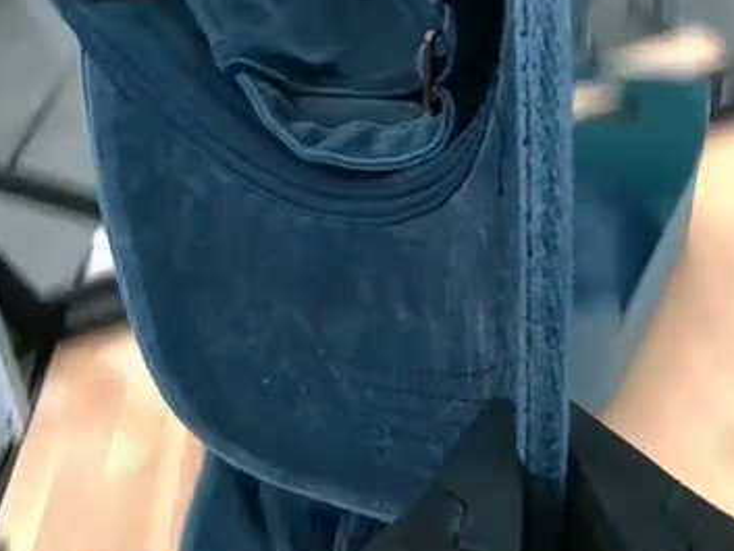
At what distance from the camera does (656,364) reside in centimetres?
43.7

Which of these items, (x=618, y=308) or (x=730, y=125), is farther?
(x=730, y=125)

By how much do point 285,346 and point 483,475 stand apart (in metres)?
0.101

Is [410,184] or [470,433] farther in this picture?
[410,184]

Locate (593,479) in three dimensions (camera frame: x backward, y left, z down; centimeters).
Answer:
(-7.1, -2.5, 2.3)

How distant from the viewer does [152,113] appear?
0.597 feet

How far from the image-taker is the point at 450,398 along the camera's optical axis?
5.71 inches

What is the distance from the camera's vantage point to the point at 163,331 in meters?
0.183

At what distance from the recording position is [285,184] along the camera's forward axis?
0.170 m

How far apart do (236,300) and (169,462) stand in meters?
0.407

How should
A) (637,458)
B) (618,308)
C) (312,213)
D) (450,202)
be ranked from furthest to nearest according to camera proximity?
(618,308) → (312,213) → (450,202) → (637,458)

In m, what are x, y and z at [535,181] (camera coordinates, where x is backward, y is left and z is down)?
(-0.079, -0.020, -0.011)

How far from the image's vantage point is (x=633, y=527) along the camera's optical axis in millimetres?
61

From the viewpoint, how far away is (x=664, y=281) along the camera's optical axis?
1.570 ft

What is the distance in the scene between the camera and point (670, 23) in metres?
2.372

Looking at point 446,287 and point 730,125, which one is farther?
point 730,125

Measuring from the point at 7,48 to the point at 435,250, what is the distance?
5413mm

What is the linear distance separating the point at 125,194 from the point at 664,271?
16.02 inches

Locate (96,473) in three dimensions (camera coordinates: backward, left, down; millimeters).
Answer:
(-561, 213, 158)

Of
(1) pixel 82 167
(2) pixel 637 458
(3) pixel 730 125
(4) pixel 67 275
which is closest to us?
(2) pixel 637 458

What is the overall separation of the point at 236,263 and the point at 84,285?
0.616m

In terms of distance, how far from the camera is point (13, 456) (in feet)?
2.011

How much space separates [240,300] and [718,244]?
445 millimetres
